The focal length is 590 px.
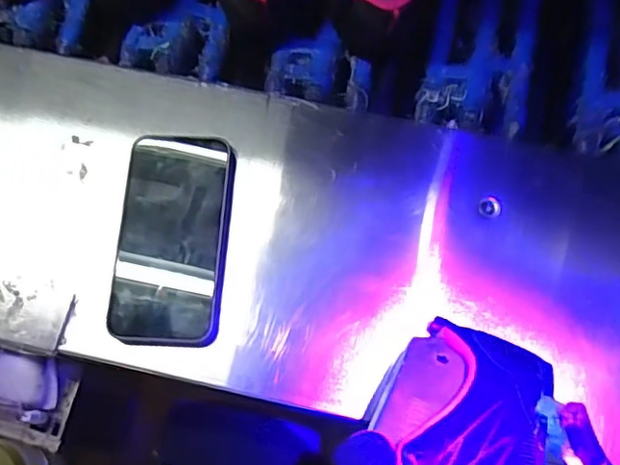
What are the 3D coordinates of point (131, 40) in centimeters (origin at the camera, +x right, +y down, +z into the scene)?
(-16.8, -17.9, 57.2)

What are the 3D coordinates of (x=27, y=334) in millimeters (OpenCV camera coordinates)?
(-211, 77, 445)

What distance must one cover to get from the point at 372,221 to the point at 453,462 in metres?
0.223

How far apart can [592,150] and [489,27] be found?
0.153 metres

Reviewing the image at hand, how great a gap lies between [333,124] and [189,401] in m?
0.293

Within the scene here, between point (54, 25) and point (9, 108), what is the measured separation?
0.398ft

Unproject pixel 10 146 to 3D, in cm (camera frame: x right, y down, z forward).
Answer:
(-24.6, -7.0, 50.0)

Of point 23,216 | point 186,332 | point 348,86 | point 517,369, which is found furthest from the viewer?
point 348,86

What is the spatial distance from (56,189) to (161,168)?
3.47 inches

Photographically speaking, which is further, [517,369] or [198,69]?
[198,69]

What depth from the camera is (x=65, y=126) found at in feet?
1.661

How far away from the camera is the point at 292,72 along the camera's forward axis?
552 millimetres

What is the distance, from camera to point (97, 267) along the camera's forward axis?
18.02 inches

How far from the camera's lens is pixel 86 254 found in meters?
0.461

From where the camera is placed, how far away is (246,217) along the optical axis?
1.590ft

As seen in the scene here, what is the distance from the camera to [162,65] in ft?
1.849

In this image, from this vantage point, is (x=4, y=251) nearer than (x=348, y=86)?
Yes

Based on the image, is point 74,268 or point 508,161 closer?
point 74,268

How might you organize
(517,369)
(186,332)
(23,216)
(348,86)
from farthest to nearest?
(348,86)
(23,216)
(186,332)
(517,369)

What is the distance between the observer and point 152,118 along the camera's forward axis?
0.500 metres

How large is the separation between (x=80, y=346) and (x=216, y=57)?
0.290m

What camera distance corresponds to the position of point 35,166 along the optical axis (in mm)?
490

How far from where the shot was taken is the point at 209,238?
452 millimetres
